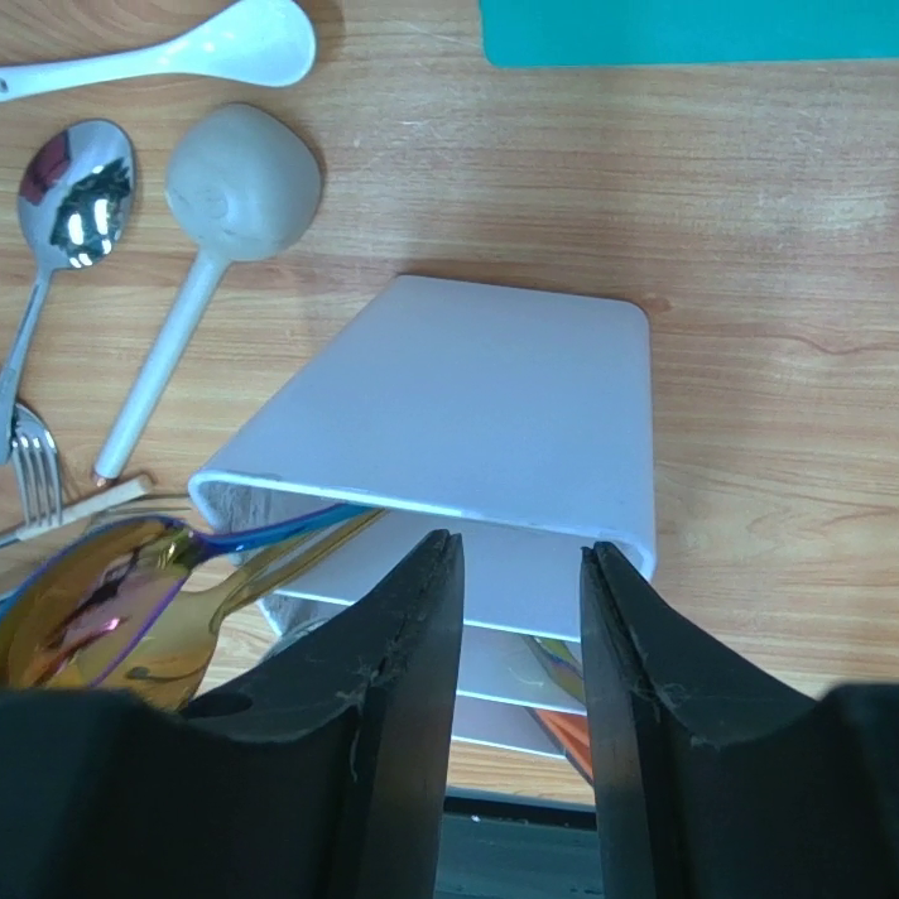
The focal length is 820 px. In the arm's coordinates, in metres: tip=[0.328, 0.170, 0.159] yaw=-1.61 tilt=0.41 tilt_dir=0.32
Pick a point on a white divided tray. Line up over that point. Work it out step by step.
White divided tray: pixel (461, 418)
Going straight down, the gripper lands at: (535, 481)
Offset right in the image ≈ -0.020 m
Offset up in the image ≈ 0.002 m
Image right, in the arm's axes = (cos(yaw), sin(yaw)) = (cos(-1.61), sin(-1.61)) = (-0.039, -0.999)
Image up, in the arm's axes = (-sin(yaw), cos(yaw)) = (0.999, -0.039)
Move = offset right * image right + offset up * image up = -0.020 * (-0.039, -0.999) + 0.002 * (0.999, -0.039) = (0.003, 0.020) m
Target = tip + move = (0.328, 0.170) + (0.003, 0.020) = (0.331, 0.190) m
Length of the move = sqrt(0.003^2 + 0.020^2) = 0.02022 m
Lined up to begin with (within 0.02 m)? 0.02022 >= 0.02, so no
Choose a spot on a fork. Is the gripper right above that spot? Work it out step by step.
Fork: pixel (34, 452)
Going straight down, the gripper lands at: (535, 481)
Offset right in the image ≈ -0.234 m
Offset up in the image ≈ -0.077 m, after correcting for the viewing angle (in raw pixels, the point is above the landing spot)
Image right, in the arm's axes = (cos(yaw), sin(yaw)) = (cos(-1.61), sin(-1.61)) = (-0.039, -0.999)
Image up, in the arm's axes = (-sin(yaw), cos(yaw)) = (0.999, -0.039)
Move = offset right * image right + offset up * image up = -0.234 * (-0.039, -0.999) + (-0.077) * (0.999, -0.039) = (-0.068, 0.237) m
Target = tip + move = (0.328, 0.170) + (-0.068, 0.237) = (0.260, 0.407) m
Length of the move = sqrt((-0.068)^2 + 0.237^2) = 0.247 m
Lined up (within 0.02 m)? 0.247 >= 0.02, so no
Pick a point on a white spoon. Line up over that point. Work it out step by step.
White spoon: pixel (254, 46)
Going straight down, the gripper lands at: (535, 481)
Offset right in the image ≈ -0.100 m
Offset up in the image ≈ 0.078 m
Image right, in the arm's axes = (cos(yaw), sin(yaw)) = (cos(-1.61), sin(-1.61)) = (-0.039, -0.999)
Image up, in the arm's axes = (-sin(yaw), cos(yaw)) = (0.999, -0.039)
Move = offset right * image right + offset up * image up = -0.100 * (-0.039, -0.999) + 0.078 * (0.999, -0.039) = (0.082, 0.097) m
Target = tip + move = (0.328, 0.170) + (0.082, 0.097) = (0.410, 0.267) m
Length of the move = sqrt(0.082^2 + 0.097^2) = 0.127 m
Lined up to begin with (within 0.02 m)? 0.127 >= 0.02, so no
